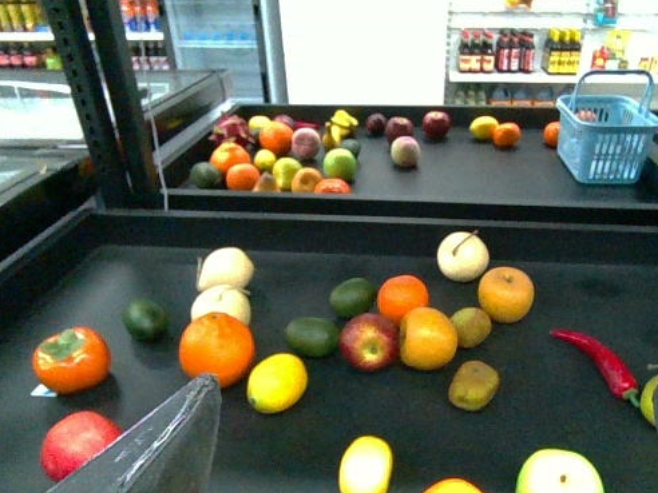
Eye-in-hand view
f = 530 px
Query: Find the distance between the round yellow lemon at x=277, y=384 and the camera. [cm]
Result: Around 65.5 cm.
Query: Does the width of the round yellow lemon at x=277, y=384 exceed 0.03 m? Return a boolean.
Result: true
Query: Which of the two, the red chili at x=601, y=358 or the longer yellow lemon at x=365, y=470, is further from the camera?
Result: The red chili, by depth.
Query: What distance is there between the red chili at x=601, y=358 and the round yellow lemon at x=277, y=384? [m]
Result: That's roughly 0.438 m.
